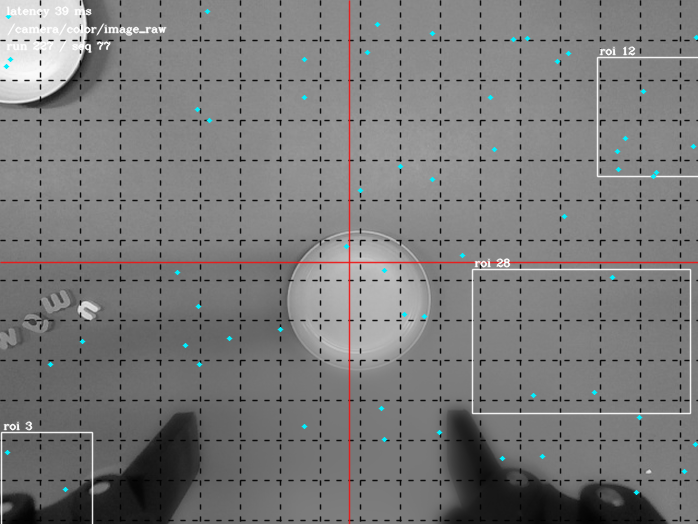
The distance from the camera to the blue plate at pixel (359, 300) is 59.8 centimeters.
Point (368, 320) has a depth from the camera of 60.2 centimeters.
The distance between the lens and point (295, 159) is 57.1 centimeters.
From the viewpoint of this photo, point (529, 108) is 57.4 centimeters away.
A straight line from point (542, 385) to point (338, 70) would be 54.4 centimeters long.
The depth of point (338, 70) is 55.5 centimeters.
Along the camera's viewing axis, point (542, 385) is 63.8 centimeters out.
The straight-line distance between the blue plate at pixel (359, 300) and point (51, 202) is 43.8 centimeters.
